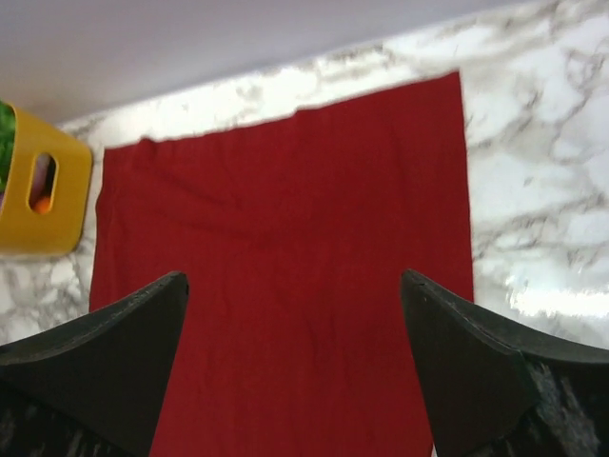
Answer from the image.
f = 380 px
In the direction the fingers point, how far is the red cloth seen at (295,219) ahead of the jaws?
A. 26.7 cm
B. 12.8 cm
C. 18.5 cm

C. 18.5 cm

